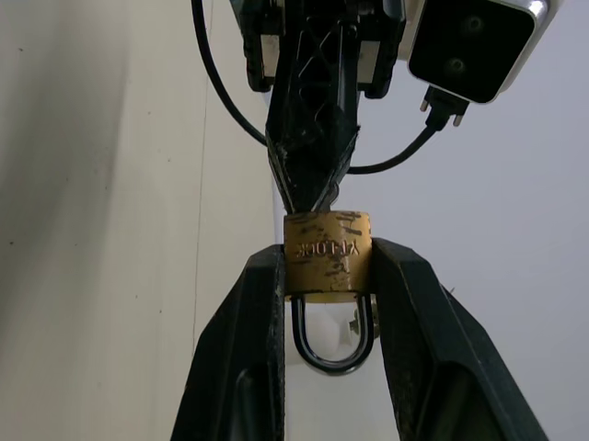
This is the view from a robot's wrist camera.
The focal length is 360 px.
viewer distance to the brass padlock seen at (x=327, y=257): 9.2 cm.
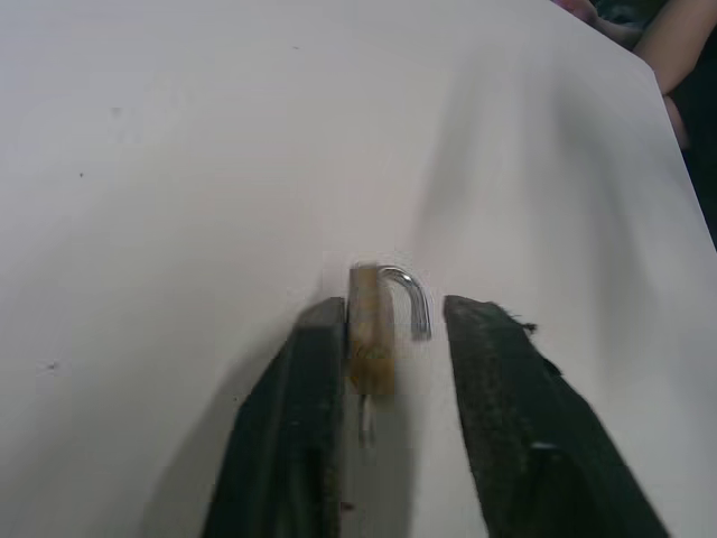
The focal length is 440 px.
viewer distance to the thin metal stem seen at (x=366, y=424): 10.0 cm.
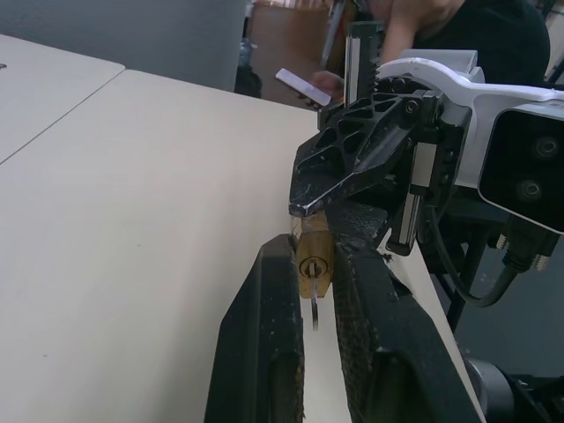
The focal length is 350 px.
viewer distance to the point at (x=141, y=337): 21.4 cm.
